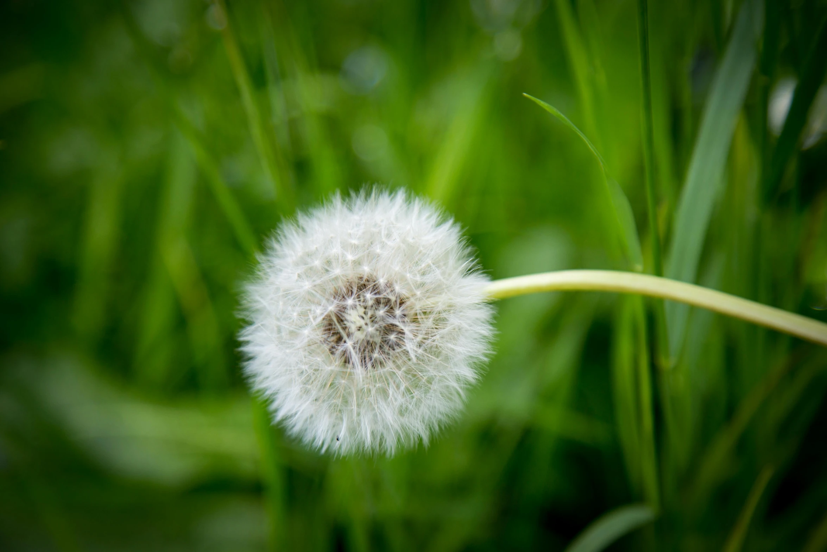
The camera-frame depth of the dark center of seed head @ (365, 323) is 3.5 in.
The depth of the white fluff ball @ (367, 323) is 3.5 in.
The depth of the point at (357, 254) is 3.5 in.
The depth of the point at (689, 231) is 3.8 in.
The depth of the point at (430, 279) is 3.5 in.
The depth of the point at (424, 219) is 3.7 in.
